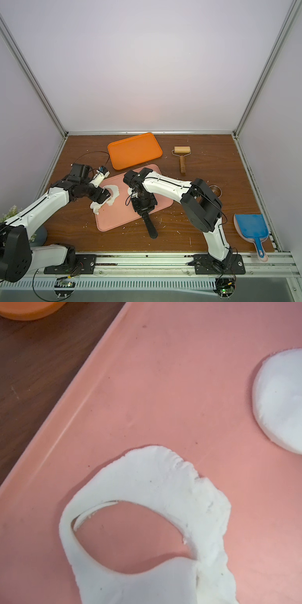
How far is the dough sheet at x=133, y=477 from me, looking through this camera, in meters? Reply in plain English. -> Somewhere near 0.160 m.
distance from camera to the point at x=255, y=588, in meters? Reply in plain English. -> The depth is 0.159 m.
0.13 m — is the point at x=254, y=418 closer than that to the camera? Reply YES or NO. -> NO
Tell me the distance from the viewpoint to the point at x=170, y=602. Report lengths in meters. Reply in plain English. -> Roughly 0.149 m.
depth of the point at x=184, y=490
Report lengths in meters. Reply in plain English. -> Estimated at 0.159 m.
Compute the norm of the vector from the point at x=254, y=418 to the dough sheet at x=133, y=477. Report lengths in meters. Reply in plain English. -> I'd say 0.085 m.
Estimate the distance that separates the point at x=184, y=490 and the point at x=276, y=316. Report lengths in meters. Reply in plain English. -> Roughly 0.125 m.
